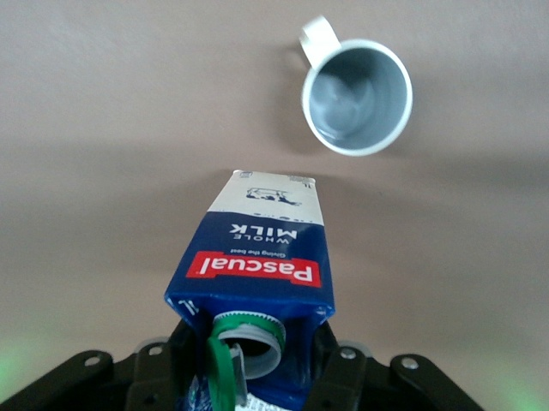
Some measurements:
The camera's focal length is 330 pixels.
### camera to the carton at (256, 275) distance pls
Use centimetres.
Depth: 14.0 centimeters.

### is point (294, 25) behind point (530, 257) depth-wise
Nope

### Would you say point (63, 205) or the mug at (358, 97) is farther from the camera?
It would be point (63, 205).

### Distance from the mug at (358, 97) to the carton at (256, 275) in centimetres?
~25.7 centimeters

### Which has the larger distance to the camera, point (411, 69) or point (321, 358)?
I think point (411, 69).

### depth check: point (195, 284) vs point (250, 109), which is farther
Point (250, 109) is the more distant one.

